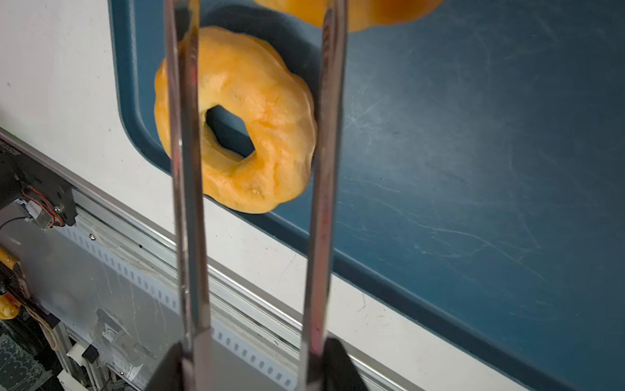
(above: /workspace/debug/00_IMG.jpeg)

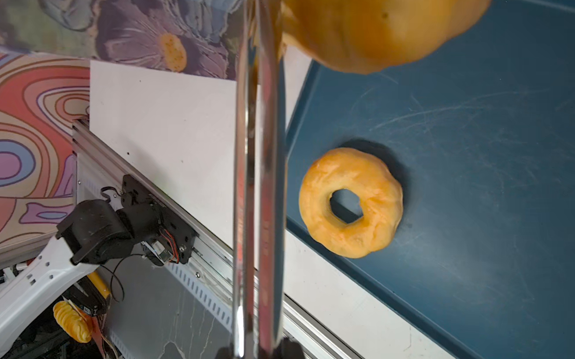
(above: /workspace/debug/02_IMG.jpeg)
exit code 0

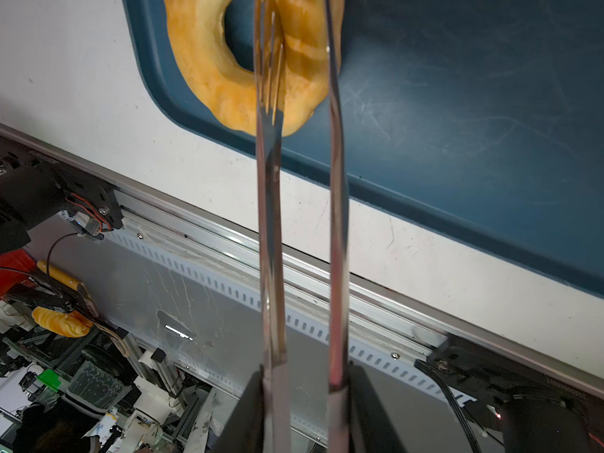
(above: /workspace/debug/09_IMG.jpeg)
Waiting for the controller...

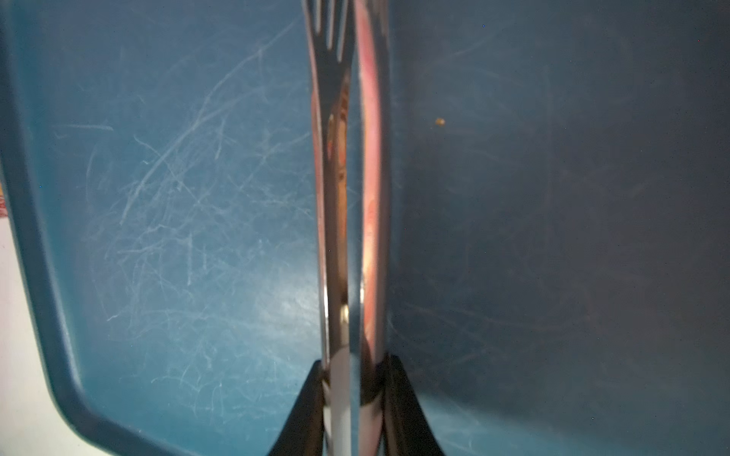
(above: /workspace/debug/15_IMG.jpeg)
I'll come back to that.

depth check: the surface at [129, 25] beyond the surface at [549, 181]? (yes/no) yes
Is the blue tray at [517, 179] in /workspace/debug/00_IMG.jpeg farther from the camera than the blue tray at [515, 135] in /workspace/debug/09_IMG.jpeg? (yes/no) yes
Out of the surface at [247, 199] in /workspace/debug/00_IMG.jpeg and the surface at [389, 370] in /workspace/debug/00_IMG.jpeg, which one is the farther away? surface at [389, 370] in /workspace/debug/00_IMG.jpeg
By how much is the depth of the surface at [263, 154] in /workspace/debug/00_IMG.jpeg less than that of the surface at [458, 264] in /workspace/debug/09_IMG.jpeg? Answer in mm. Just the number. 33
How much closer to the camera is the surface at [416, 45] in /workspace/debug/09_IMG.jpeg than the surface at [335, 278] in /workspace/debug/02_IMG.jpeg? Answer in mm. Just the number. 226
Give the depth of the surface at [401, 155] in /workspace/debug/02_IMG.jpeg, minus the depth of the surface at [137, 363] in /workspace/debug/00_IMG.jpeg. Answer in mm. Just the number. -300
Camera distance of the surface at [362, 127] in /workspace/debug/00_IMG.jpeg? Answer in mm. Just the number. 182
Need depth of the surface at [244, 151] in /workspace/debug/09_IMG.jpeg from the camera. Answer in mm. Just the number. 207
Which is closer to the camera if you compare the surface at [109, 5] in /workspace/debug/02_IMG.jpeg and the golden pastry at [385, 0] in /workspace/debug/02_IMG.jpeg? golden pastry at [385, 0] in /workspace/debug/02_IMG.jpeg
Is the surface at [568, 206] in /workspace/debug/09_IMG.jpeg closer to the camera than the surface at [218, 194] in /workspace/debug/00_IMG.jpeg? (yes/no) yes
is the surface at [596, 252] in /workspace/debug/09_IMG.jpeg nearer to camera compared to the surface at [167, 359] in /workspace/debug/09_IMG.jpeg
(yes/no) yes
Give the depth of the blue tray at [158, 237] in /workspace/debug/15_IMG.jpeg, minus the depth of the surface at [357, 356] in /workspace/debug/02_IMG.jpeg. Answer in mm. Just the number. -245
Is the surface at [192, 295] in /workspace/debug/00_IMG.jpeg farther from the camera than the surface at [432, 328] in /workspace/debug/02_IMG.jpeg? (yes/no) no
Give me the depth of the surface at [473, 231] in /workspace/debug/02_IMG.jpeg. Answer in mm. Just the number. 280
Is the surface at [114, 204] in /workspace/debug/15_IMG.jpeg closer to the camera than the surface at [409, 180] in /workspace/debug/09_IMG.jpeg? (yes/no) yes
